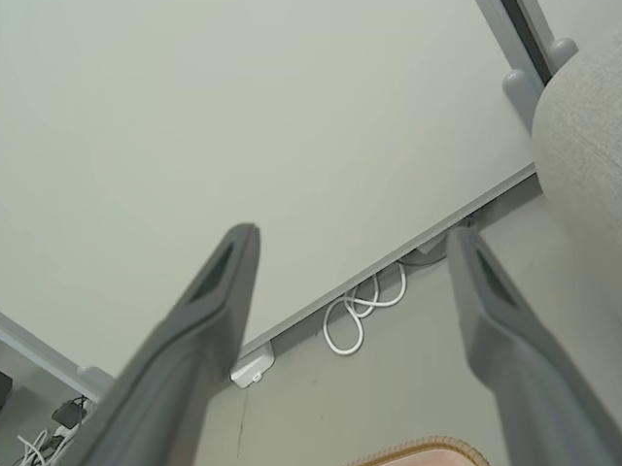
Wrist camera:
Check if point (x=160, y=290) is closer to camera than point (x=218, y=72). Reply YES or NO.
NO.
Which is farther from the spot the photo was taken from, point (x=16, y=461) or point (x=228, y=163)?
Point (x=16, y=461), I'd say.
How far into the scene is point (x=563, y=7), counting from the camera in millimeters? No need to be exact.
Point (x=563, y=7) sits about 631 mm away.
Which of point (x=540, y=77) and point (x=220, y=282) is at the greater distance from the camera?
Point (x=540, y=77) is more distant.
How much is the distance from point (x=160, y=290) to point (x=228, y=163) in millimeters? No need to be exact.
My estimate is 285 mm.
